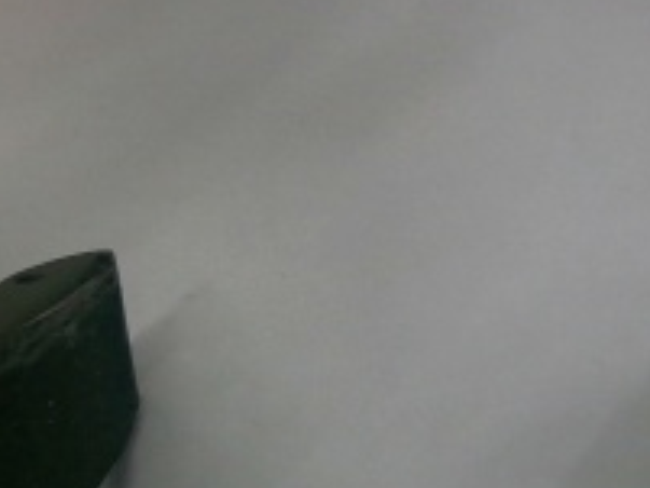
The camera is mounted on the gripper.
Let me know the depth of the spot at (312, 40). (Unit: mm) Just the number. 129
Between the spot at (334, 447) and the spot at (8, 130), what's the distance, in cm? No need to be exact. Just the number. 8
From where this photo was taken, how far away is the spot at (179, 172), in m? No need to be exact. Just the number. 0.12
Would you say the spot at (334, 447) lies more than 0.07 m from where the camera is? yes
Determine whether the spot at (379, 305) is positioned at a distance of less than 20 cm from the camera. yes
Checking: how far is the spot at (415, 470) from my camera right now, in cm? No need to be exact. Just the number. 9
